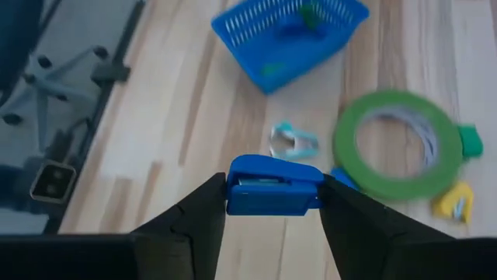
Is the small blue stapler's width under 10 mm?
no
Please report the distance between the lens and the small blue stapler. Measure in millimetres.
97 mm
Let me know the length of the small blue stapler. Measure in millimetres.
36 mm
